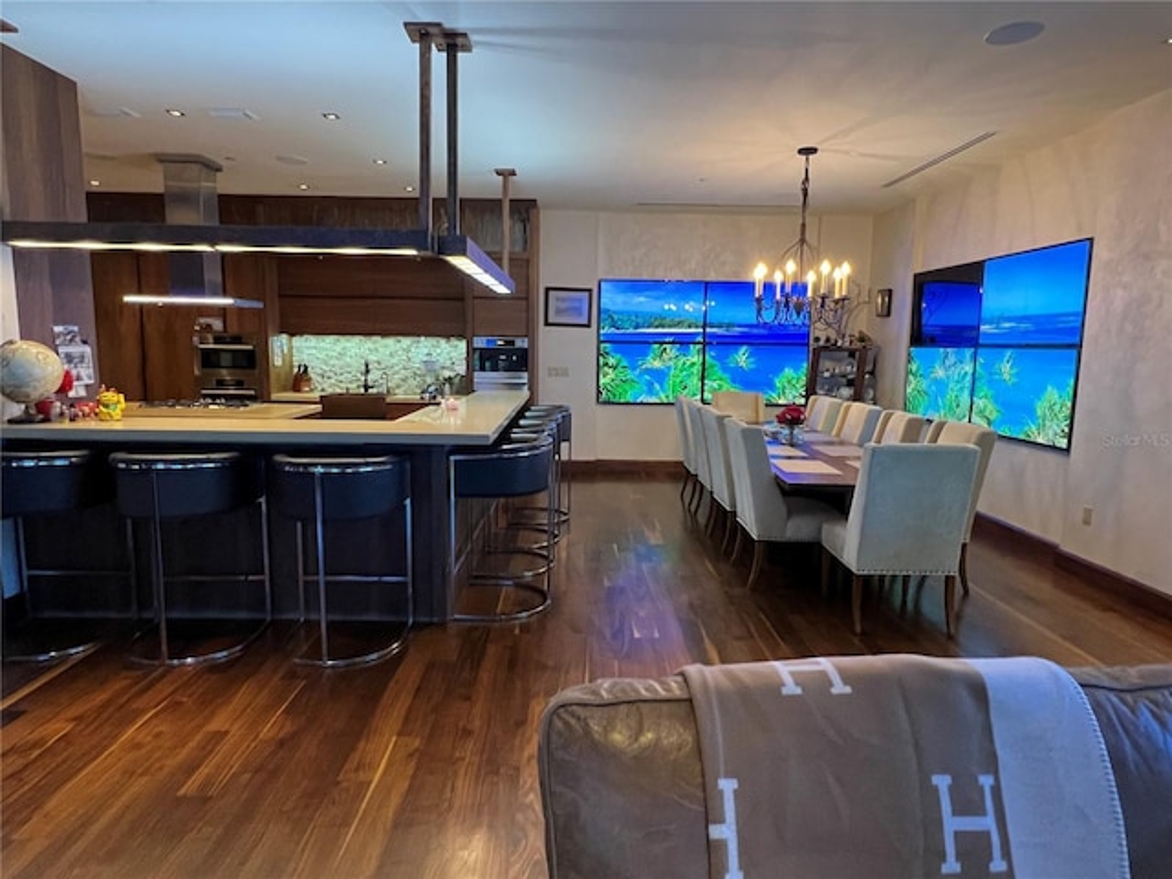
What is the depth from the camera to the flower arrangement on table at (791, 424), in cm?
474.2
